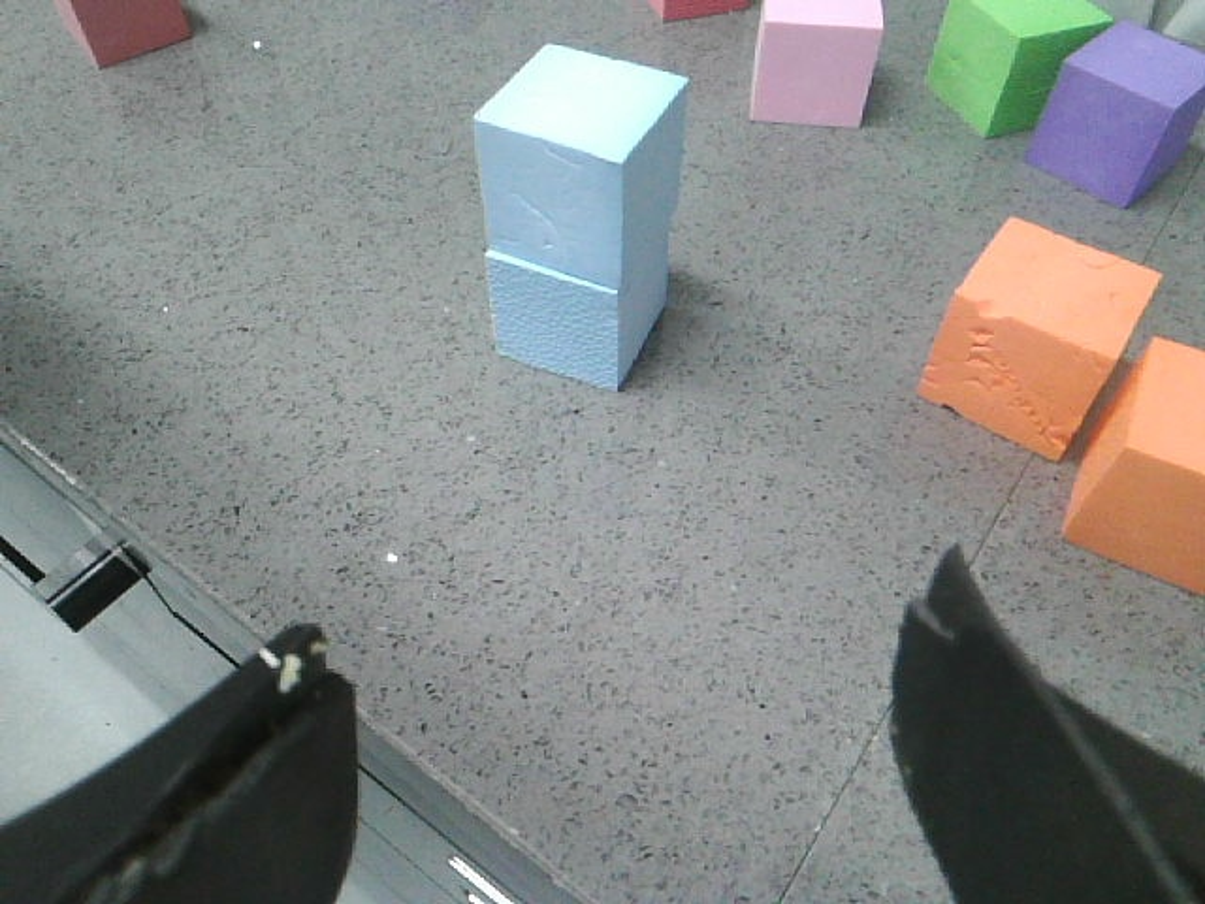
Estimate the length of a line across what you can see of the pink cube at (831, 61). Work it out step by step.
Actual span ≈ 6.3 cm
Edges: (756, 56), (875, 64)
Apparent span = sqrt((875 - 756)^2 + (64 - 56)^2) = 119 px
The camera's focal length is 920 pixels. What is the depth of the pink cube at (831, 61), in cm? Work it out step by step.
Depth = focal length * actual span / apparent span = 920 * 6.3 / 119 = 48.7 cm
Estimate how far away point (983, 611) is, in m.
0.11
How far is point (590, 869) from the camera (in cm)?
28.4
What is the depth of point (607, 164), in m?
0.32
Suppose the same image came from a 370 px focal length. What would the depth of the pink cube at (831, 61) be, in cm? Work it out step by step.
Depth = focal length * actual span / apparent span = 370 * 6.3 / 119 = 19.6 cm
